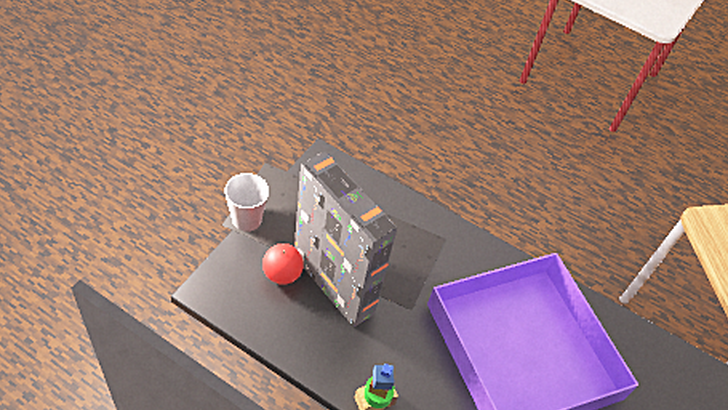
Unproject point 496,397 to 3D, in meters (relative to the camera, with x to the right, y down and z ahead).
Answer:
(0.251, 0.368, 1.501)

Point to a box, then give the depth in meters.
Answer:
(341, 237), 1.399 meters

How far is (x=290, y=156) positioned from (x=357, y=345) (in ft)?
4.199

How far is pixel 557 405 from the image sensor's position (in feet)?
4.946

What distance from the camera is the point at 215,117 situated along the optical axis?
2774mm

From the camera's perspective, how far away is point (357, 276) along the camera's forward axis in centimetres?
142.2

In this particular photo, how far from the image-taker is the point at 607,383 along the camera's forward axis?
5.081 feet

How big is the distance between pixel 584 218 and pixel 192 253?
4.332 ft

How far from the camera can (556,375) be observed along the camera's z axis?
1.545 meters

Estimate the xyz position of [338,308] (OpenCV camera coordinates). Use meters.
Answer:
(-0.053, 0.210, 1.571)

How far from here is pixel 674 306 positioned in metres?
2.522

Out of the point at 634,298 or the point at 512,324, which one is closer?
the point at 512,324

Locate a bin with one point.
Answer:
[528, 346]

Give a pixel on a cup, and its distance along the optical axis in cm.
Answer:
(247, 196), 166.6 cm

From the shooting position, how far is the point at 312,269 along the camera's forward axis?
1586mm

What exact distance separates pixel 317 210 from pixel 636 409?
0.720 meters

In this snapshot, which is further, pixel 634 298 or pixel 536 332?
pixel 634 298

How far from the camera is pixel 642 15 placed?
2.639 m

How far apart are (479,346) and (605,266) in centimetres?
116.4
